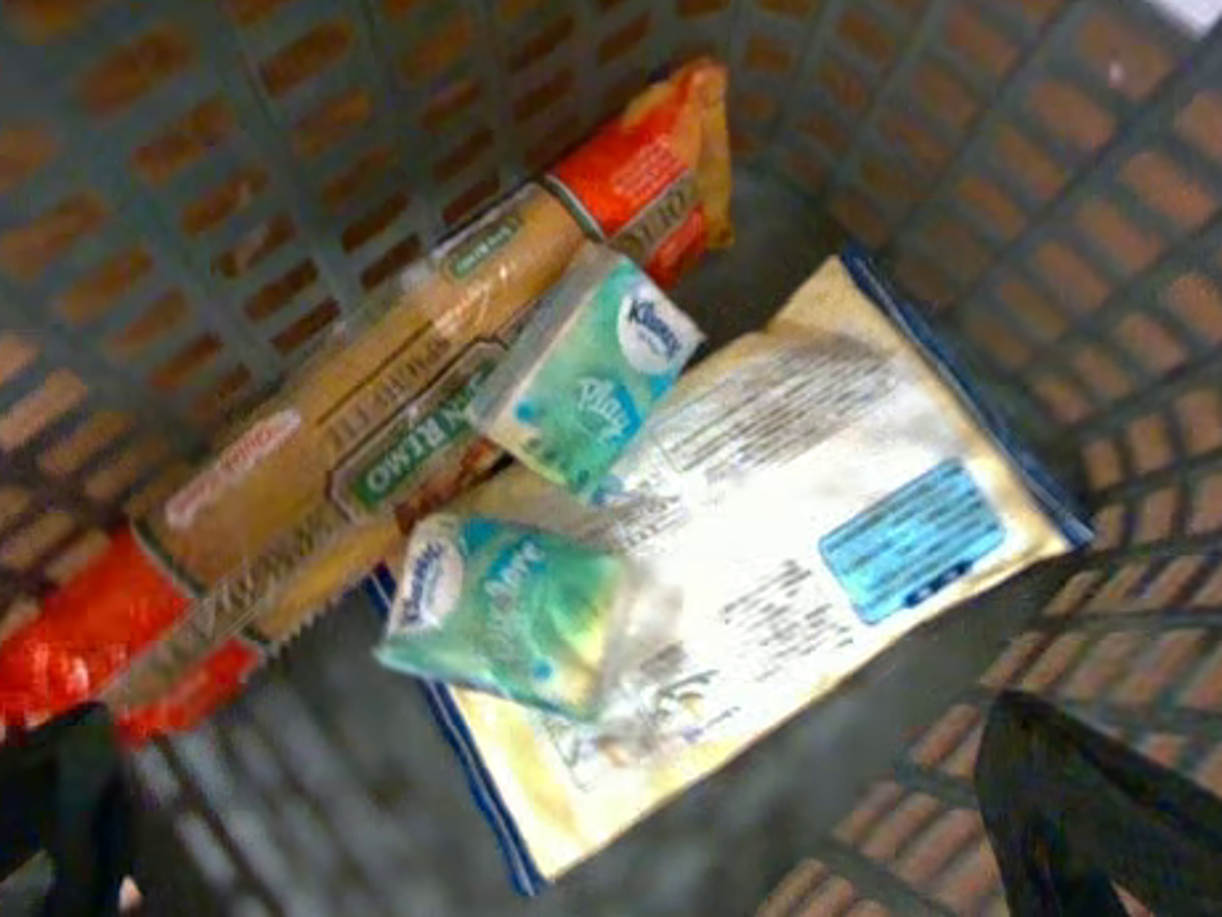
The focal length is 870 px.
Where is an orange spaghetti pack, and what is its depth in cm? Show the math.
Position in the image: (351, 455)
Endpoints: (314, 356), (448, 500)
Span in pixels = sqrt((448 - 314)^2 + (500 - 356)^2) = 197 px
Physical span: about 6.8 cm
Distance = focal length * physical span / span in pixels = 870 * 6.8 / 197 = 30.0 cm
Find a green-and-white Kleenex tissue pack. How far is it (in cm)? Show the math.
Position in the image: (583, 381)
Endpoints: (522, 462), (652, 284)
Span in pixels = sqrt((652 - 522)^2 + (462 - 284)^2) = 220 px
Physical span: about 7.4 cm
Distance = focal length * physical span / span in pixels = 870 * 7.4 / 220 = 29.3 cm
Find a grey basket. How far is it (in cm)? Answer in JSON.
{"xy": [81, 171], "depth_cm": 18.9}
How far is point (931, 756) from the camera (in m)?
0.280
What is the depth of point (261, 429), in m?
0.282
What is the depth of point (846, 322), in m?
0.324
